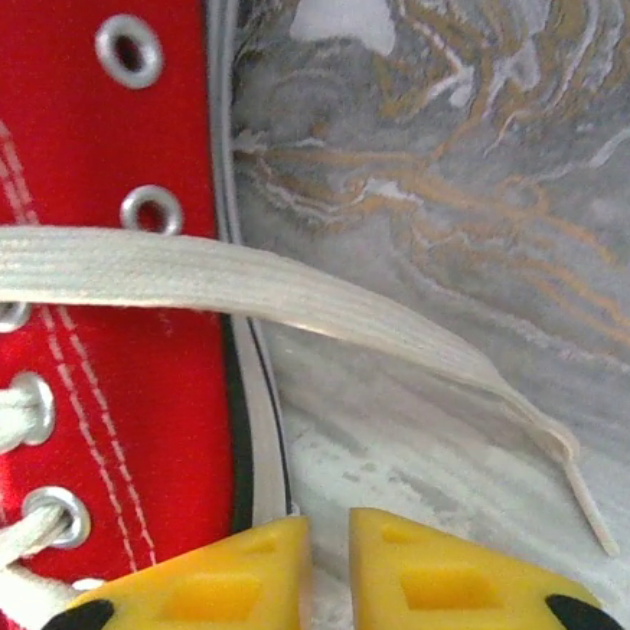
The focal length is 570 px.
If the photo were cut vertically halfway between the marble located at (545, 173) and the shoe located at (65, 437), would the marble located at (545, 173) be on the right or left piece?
Right
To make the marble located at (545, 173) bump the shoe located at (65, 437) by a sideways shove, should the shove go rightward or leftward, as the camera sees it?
Leftward
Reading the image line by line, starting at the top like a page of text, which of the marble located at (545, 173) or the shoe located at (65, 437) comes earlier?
The marble
